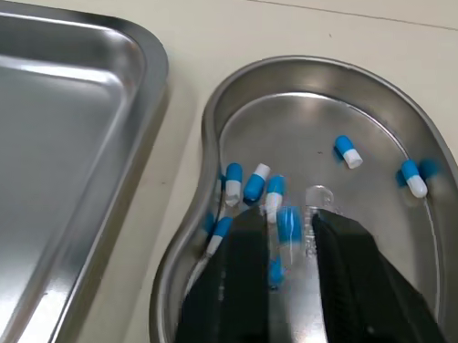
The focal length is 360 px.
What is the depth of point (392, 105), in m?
0.187
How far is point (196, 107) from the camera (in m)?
0.195
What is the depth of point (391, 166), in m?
0.180
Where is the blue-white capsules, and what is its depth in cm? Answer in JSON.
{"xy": [345, 151], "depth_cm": 17.9}
